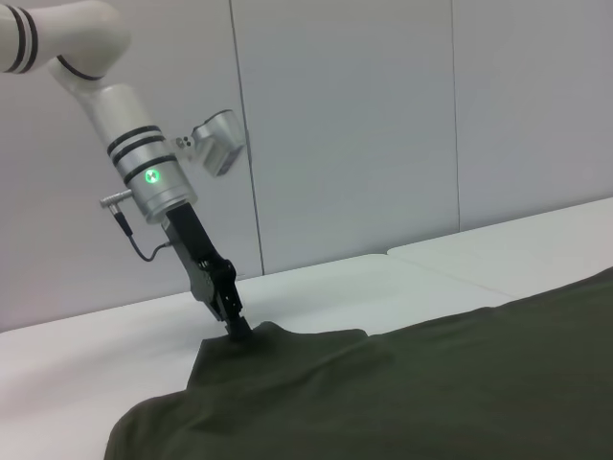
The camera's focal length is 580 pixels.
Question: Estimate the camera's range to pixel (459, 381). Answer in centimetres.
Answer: I'd estimate 51.4 cm.

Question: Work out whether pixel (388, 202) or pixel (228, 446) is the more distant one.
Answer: That would be pixel (388, 202).

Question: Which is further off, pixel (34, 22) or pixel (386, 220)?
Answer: I'd go with pixel (386, 220).

